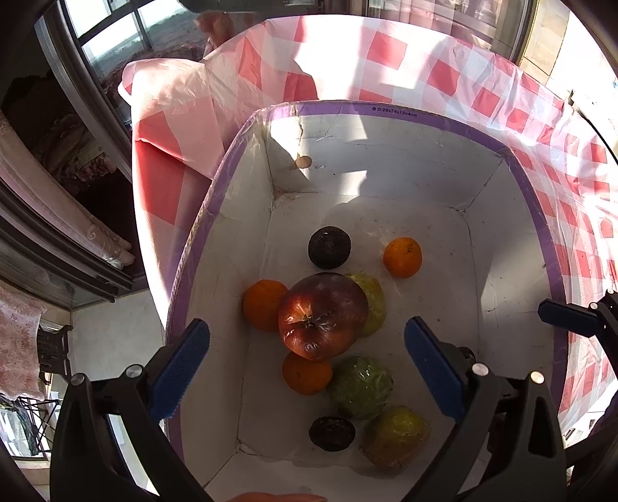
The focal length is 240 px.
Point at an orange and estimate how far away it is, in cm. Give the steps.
Location: (264, 305)
Edge pixels: (256, 328), (269, 279)
Size in the image = √((269 - 256)² + (328 - 279)²) = 51 px
Actual size ≈ 4.3 cm
Depth = focal length · actual size / size in the image = 240 · 4.3 / 51 = 20.2 cm
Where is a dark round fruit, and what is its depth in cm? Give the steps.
Location: (329, 247)
Edge pixels: (313, 264), (345, 232)
Size in the image = √((345 - 313)² + (264 - 232)²) = 45 px
Actual size ≈ 4.3 cm
Depth = focal length · actual size / size in the image = 240 · 4.3 / 45 = 22.9 cm
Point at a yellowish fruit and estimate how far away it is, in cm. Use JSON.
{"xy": [394, 435], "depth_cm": 14.5}
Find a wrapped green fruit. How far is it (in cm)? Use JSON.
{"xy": [361, 386], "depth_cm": 16.4}
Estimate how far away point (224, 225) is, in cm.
15.7
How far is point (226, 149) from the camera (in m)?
0.16
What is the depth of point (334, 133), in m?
0.20
